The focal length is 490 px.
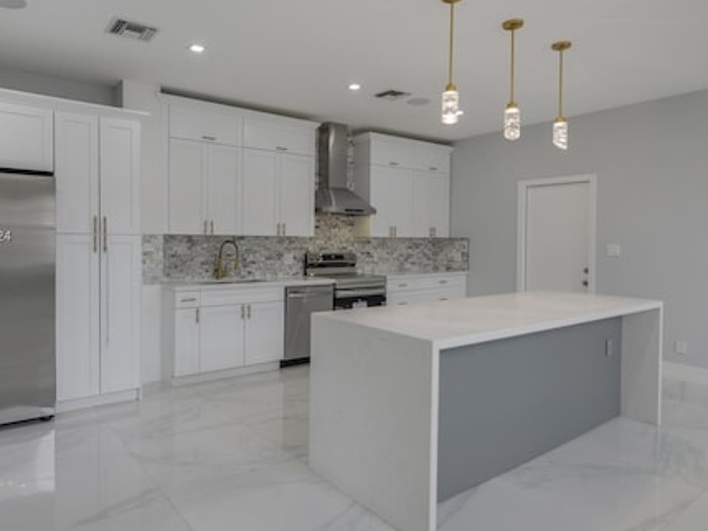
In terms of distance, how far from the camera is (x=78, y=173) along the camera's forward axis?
3575 mm

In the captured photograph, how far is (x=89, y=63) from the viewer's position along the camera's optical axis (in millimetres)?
3683

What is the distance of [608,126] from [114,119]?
473 centimetres

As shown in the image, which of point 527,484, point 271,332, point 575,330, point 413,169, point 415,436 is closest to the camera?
point 415,436

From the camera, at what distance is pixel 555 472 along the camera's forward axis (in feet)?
9.53

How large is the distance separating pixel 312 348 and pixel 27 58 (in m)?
3.15

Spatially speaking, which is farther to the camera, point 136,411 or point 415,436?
point 136,411

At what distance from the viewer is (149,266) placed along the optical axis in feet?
14.3

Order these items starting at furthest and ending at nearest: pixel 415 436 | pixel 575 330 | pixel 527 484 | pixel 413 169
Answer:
pixel 413 169 > pixel 575 330 > pixel 527 484 > pixel 415 436

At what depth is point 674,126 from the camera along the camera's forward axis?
15.5ft

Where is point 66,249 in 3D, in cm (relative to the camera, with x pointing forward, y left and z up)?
(355, 214, 12)

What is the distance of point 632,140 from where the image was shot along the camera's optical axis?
499 cm

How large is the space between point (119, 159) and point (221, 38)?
1.29 metres

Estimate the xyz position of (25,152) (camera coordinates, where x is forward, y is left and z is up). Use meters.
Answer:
(3.35, 2.34, 0.81)

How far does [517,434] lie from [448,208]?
170 inches

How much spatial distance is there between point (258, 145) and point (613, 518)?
4.11 metres

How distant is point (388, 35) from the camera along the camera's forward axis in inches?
127

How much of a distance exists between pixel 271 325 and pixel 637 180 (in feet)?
12.8

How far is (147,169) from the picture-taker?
4240 mm

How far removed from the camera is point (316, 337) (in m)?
2.75

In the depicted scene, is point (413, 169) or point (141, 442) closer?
point (141, 442)

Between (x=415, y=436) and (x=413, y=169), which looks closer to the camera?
(x=415, y=436)

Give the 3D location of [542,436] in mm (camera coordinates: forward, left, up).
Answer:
(3114, -1130, -1024)
